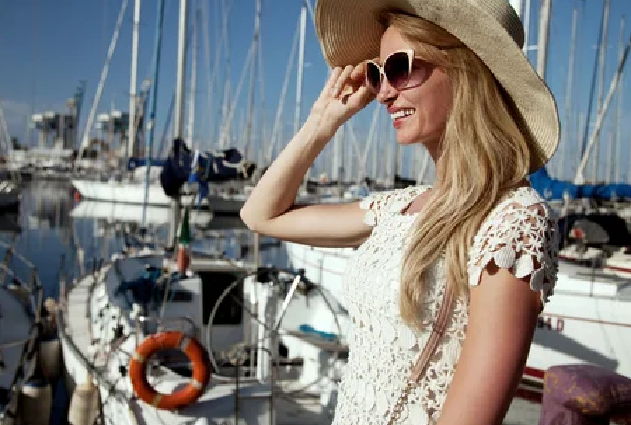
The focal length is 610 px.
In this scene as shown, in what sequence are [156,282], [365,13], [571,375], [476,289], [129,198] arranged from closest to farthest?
[476,289] → [365,13] → [571,375] → [156,282] → [129,198]

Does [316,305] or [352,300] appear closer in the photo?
[352,300]

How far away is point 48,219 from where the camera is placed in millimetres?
38220

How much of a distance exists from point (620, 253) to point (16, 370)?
15000 millimetres

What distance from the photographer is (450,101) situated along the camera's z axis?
129cm

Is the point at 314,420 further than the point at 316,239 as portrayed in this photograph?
Yes

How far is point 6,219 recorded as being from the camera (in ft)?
121

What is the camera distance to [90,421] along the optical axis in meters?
6.32

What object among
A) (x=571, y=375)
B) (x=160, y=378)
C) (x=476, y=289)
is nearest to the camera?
(x=476, y=289)

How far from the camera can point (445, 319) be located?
1.14m

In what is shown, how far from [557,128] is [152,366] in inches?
214

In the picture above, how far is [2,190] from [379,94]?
41714mm

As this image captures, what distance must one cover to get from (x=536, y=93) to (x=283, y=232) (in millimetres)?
754

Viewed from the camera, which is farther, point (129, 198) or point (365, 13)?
point (129, 198)

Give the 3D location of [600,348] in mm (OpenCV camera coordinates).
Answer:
(4328, 2066, 9649)

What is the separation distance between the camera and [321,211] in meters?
1.70

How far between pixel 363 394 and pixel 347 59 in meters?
0.96

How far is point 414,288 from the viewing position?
113cm

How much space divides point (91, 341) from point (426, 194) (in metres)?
6.80

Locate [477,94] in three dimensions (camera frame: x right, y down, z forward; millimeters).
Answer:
(329, -240, 1267)

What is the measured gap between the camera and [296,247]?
1674cm

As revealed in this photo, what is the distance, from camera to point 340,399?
4.58ft

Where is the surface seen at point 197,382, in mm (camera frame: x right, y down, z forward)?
(-1078, 1541, 5547)
